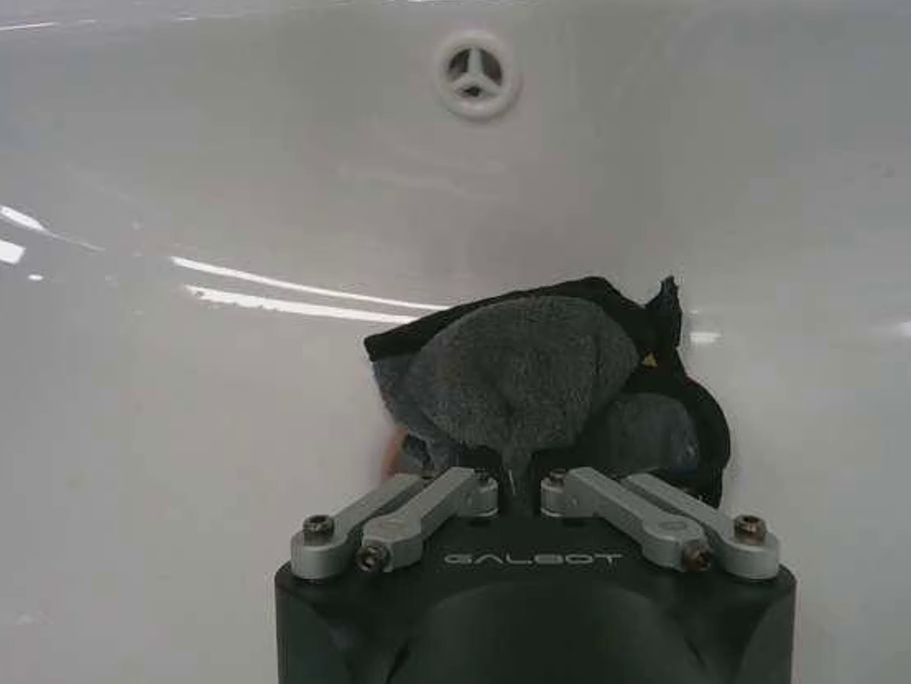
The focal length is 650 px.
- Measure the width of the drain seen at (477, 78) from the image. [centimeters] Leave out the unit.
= 2.6
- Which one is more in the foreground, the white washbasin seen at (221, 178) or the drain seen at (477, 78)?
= drain
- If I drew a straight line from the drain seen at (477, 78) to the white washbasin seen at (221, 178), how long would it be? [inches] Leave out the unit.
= 4.3
